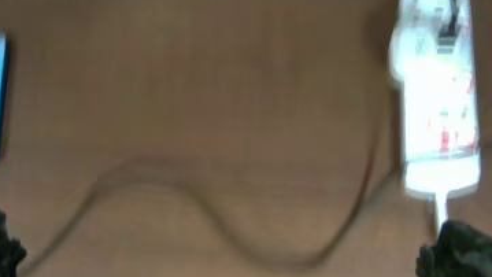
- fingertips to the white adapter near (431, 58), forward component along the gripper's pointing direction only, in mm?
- Roughly 305 mm.
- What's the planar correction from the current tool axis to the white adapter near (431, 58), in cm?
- It's 18.6 cm right and 8.3 cm down.
